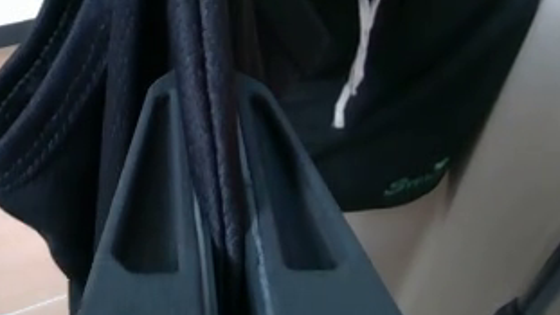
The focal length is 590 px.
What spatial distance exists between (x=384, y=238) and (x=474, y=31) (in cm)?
46.7

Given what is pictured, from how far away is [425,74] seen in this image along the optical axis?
2.214 ft

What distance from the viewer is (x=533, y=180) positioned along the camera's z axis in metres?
0.77

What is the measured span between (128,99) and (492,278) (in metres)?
0.85

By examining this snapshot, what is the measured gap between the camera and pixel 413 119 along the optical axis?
71.5 cm

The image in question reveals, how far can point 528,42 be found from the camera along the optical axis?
2.244 ft

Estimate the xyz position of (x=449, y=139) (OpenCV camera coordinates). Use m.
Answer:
(0.201, -0.024, 0.761)

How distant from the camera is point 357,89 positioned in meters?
0.65

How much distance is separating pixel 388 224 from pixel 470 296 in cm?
15.8

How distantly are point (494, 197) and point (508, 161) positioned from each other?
0.218ft

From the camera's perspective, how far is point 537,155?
0.75 metres

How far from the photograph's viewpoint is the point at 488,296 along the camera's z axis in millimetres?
921

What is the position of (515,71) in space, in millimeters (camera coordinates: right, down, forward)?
(261, -100, 711)

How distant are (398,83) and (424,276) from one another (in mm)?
446

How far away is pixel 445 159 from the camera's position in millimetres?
789

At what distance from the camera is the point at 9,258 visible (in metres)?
1.32

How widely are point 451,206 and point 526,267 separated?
119mm

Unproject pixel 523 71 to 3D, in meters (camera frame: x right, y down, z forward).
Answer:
(0.266, -0.099, 0.705)
